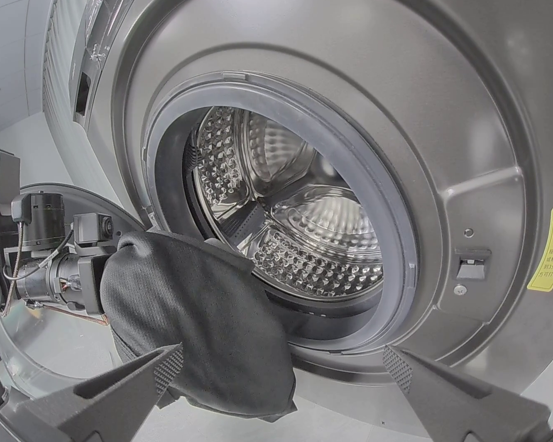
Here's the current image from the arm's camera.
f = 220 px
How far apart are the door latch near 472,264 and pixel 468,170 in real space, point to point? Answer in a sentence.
Measured in 3D, the distance from the door latch near 472,264 to pixel 468,170 is 5.7 cm.

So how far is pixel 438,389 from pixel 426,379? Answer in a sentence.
Going straight from pixel 438,389 to pixel 426,379 covers 0.7 cm.

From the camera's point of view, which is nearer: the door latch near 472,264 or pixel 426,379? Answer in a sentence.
In this photo, of the door latch near 472,264 and pixel 426,379, the one closer to the camera is pixel 426,379.

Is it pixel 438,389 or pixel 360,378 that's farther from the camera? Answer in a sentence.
For pixel 438,389 versus pixel 360,378, the deeper object is pixel 360,378.

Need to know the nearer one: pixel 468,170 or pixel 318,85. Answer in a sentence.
Between pixel 468,170 and pixel 318,85, the one closer to the camera is pixel 468,170.

